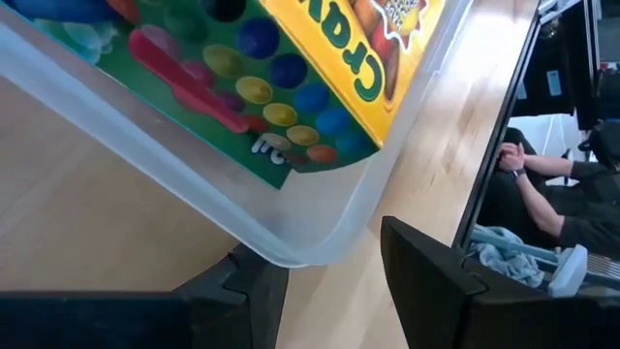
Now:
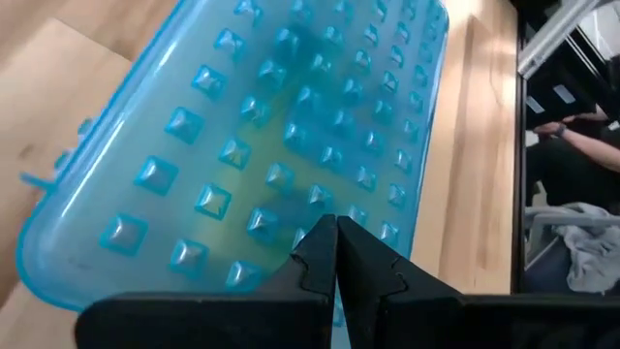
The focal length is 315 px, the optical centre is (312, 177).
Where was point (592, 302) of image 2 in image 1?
on the gripper
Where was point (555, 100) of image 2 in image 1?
[543, 88]
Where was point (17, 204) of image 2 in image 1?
out of view
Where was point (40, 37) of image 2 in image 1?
out of view
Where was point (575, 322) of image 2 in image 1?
on the gripper
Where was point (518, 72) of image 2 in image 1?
[538, 9]
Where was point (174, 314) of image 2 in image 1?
on the gripper
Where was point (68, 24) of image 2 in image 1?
out of view
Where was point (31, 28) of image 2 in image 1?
out of view
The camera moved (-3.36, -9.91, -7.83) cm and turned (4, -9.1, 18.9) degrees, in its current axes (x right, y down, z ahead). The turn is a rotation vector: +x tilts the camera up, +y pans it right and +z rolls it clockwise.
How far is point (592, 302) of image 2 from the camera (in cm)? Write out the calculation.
Same point in image 1: it moves with the camera, so can't triangulate
Depth ≈ 3.6 cm
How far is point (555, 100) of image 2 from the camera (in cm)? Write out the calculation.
Same point in image 1: (543, 88)
Lens distortion: small
With the camera's turn undone = (543, 88) rotated by (-4, 9.1, -18.9) degrees = (577, 15)
Shift in y = 15 - 100 = -85 px
Pixels from centre = 15 - 177 = -162 px
Depth = (focal length · move down - pixels from centre · move ahead) / shift = (315 · (-9.91) - (-162) · (-7.83)) / (-85) = (-3121.65 - 1268.46) / (-85) = -4390.11 / (-85) = 51.6 cm
